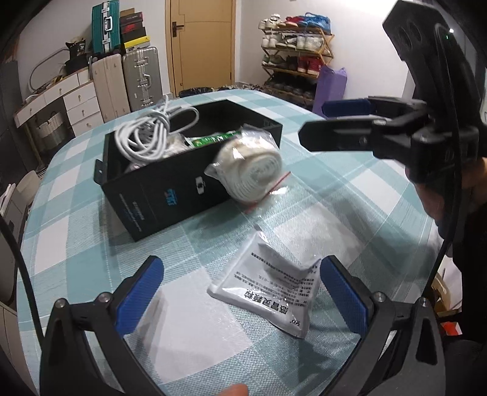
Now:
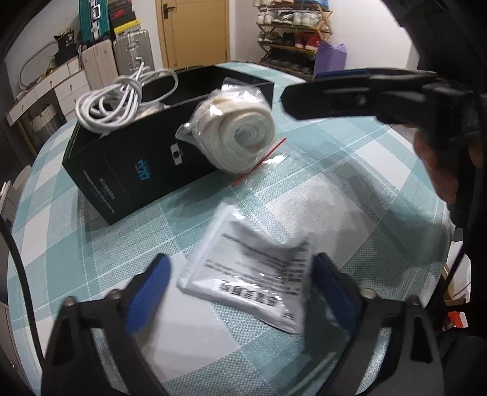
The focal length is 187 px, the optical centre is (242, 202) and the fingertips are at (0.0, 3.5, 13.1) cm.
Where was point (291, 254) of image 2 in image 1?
[302, 274]
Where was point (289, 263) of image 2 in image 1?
[300, 281]
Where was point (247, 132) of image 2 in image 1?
[261, 170]
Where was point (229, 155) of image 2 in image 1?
[245, 188]
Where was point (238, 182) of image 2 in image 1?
[249, 210]
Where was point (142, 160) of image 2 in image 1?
[171, 189]
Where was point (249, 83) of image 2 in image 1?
[261, 126]
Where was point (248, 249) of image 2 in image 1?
[270, 267]
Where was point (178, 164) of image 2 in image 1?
[201, 193]
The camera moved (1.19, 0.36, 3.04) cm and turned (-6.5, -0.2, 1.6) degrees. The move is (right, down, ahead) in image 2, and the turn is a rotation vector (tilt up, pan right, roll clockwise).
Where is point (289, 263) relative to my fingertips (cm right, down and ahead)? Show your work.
Same point in image 1: (300, 281)
Lens distortion: too large to triangulate
Estimated depth ≈ 11.1 cm
Right of the camera ≈ 3.0 cm
Down from the camera ≈ 3.9 cm
From the fingertips = (right, down, depth) − fingertips = (3.0, 3.9, 11.1) − (0.0, 3.5, 13.1) = (3.0, 0.4, -2.0) cm
Would closing now pinch that exact spot? maybe
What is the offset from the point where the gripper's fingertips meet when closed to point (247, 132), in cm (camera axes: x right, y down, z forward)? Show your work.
Same point in image 1: (261, 170)
Lens distortion: too large to triangulate
Estimated depth ≈ 12.4 cm
Right of the camera ≈ 0.4 cm
Down from the camera ≈ -4.9 cm
From the fingertips = (right, down, depth) − fingertips = (0.4, -4.9, 12.4) − (0.0, 3.5, 13.1) = (0.4, -8.4, -0.7) cm
Would closing now pinch that exact spot? no
